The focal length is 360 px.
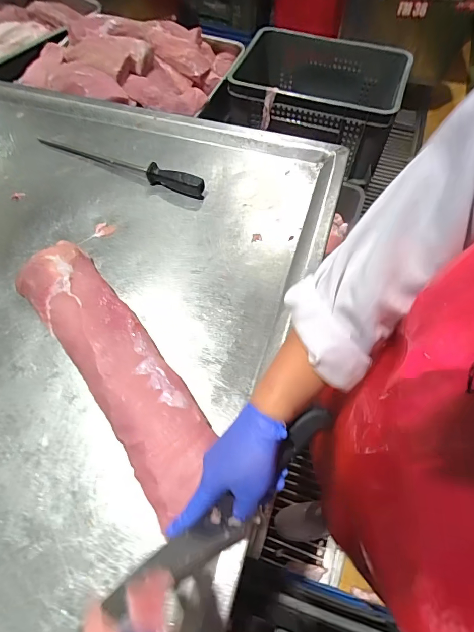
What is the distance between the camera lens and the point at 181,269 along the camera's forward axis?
654 mm

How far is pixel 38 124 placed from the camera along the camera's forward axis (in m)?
0.84

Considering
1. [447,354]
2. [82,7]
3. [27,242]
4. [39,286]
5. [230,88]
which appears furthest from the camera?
[82,7]

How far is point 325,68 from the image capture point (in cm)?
129.8

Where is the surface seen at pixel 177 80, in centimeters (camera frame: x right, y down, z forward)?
(-18.4, -72.9, 112.6)

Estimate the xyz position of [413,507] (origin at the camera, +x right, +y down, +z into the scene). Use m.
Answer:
(0.130, 0.142, 0.269)

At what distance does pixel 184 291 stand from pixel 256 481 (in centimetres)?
36.5

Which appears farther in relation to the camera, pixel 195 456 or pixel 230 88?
pixel 230 88

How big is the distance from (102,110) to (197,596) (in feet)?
3.05

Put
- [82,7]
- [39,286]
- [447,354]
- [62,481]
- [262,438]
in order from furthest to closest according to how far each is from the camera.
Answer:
[82,7], [39,286], [62,481], [262,438], [447,354]

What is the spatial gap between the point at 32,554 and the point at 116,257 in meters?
0.46

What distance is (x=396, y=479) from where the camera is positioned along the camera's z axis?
11.35 inches

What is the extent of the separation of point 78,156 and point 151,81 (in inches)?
15.88

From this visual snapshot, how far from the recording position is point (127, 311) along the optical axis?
58.4 centimetres

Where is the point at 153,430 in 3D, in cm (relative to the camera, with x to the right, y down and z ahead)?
(-11.0, 15.1, 48.1)

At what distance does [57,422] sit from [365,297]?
471 millimetres

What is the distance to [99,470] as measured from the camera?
0.51 metres

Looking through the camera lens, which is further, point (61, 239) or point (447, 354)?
point (61, 239)

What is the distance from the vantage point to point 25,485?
500 millimetres

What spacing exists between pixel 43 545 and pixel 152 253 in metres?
0.47

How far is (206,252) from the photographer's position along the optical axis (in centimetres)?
67.0

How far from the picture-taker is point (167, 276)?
0.65m

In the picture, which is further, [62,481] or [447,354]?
[62,481]
